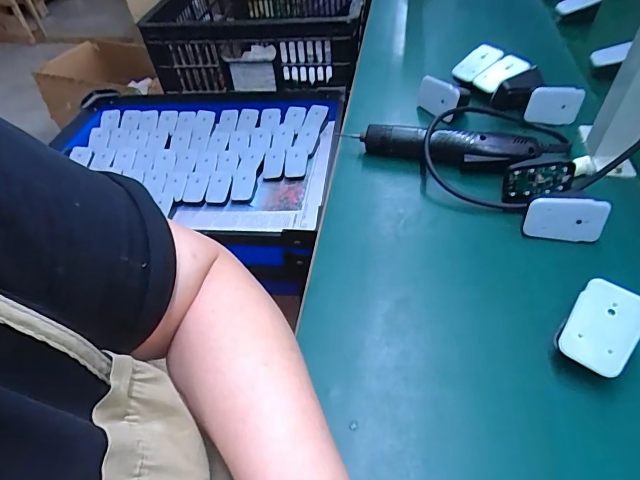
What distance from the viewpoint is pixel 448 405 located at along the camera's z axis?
1.006 ft

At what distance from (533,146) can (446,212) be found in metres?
0.12

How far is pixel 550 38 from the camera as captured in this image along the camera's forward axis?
2.643ft

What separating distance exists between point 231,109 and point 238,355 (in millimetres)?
801

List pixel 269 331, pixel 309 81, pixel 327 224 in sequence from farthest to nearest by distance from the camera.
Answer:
pixel 309 81
pixel 327 224
pixel 269 331

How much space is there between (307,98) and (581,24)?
0.54 m

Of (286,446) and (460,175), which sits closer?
(286,446)

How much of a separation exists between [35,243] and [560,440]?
1.105ft

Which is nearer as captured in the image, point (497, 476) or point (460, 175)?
point (497, 476)

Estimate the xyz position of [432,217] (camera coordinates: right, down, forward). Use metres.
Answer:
(0.124, -0.025, 0.446)

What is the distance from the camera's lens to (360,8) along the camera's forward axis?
0.84m

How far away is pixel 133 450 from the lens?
0.17 m

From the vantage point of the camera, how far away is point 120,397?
176mm

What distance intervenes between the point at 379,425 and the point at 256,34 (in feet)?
2.48

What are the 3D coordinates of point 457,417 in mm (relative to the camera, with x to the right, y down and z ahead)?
(101, 131, 300)

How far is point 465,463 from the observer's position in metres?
0.28

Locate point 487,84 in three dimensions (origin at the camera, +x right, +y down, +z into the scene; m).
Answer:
(0.234, -0.217, 0.567)

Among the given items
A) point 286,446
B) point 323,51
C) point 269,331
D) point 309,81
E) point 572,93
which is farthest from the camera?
point 309,81

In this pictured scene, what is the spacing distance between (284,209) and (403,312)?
0.43 m

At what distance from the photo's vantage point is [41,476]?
0.14 meters

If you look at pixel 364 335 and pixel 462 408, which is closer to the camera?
pixel 462 408

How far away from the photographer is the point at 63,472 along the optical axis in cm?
14.8

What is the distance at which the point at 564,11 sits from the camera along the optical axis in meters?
0.73
